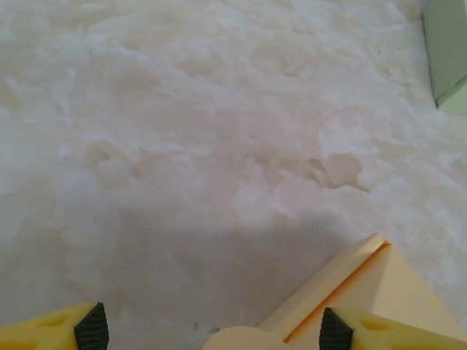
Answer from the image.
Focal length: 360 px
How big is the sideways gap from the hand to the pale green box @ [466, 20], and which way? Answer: right by 18.8cm
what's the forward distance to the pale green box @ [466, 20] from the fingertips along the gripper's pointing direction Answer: 22.8cm
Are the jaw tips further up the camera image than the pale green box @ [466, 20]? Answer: no
